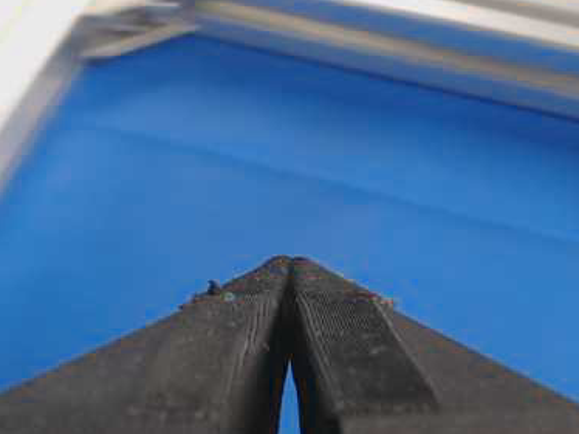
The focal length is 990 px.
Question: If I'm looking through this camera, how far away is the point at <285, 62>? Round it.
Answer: 33 cm or so.

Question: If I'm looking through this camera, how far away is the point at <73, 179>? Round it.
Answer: 29 cm or so.

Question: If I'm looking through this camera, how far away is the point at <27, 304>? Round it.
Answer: 26 cm or so.

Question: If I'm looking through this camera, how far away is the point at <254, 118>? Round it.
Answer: 31 cm or so.

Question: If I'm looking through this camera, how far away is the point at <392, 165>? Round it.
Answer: 31 cm or so.

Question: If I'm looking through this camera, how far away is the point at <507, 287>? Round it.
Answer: 28 cm or so.

